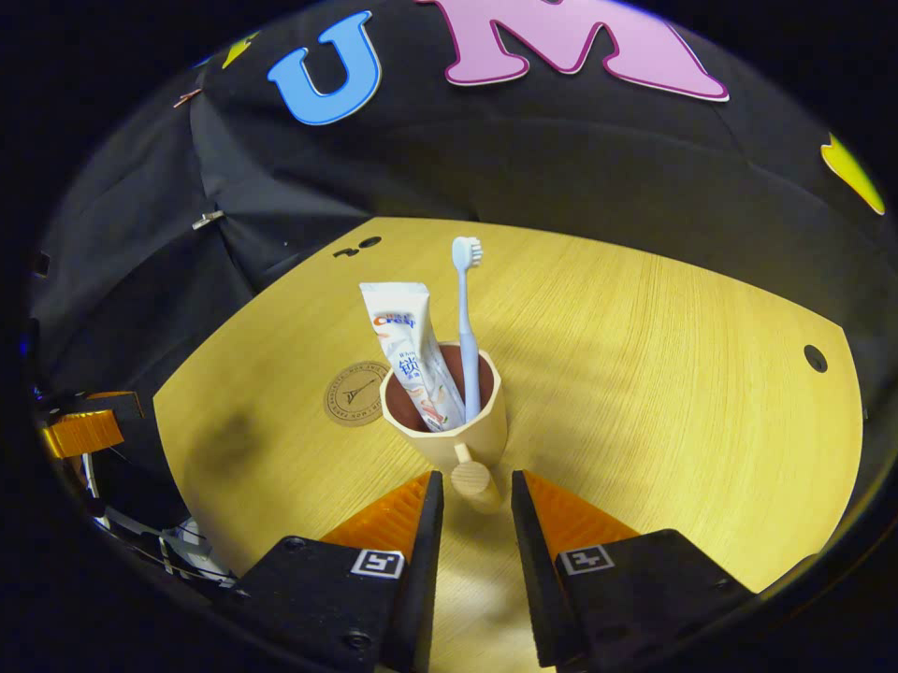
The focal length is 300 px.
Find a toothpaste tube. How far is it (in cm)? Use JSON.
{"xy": [396, 300], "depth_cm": 15.8}
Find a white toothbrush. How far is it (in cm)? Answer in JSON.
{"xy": [466, 246], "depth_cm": 16.3}
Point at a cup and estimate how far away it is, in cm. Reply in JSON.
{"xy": [479, 436], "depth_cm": 17.3}
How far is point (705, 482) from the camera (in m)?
0.169
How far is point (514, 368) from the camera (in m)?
0.297
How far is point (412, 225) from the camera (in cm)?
61.8
